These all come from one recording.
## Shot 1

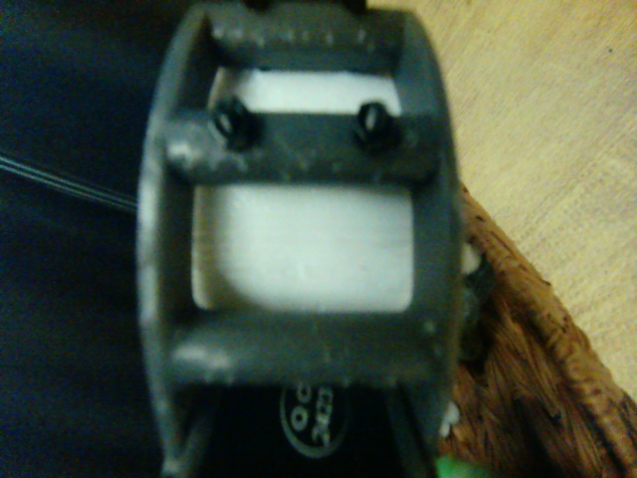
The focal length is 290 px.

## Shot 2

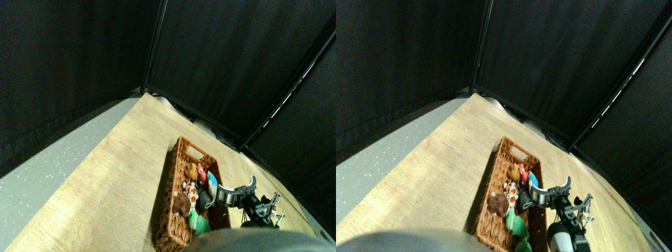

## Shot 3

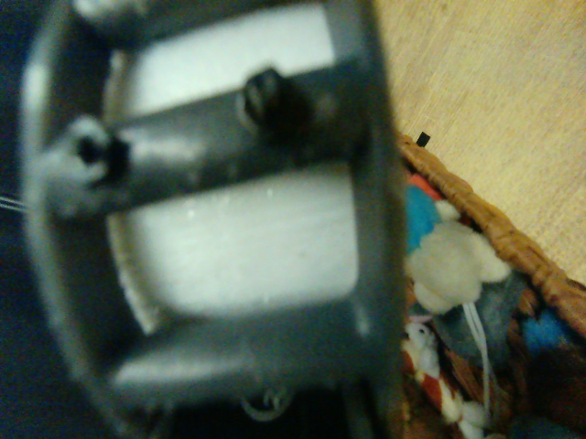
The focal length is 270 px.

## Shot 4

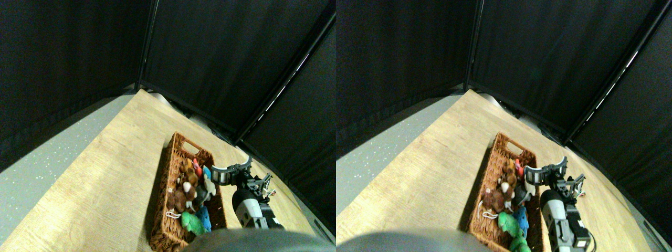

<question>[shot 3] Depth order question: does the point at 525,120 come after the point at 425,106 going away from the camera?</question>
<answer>no</answer>
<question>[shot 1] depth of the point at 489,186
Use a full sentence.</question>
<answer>The point at 489,186 sits 18.9 centimeters from the camera.</answer>
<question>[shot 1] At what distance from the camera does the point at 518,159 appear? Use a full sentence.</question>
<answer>The point at 518,159 sits 17.3 centimeters from the camera.</answer>
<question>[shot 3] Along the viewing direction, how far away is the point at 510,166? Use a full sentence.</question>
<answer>Relative to the camera, the point at 510,166 sits at a depth of 15.7 centimeters.</answer>
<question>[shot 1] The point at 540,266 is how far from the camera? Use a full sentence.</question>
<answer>From where the picture was taken, the point at 540,266 is about 15.0 centimeters away.</answer>
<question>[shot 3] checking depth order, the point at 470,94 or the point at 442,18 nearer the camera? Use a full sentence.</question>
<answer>Looking at the point at 470,94 and the point at 442,18, what sits nearer the lens is the point at 470,94.</answer>
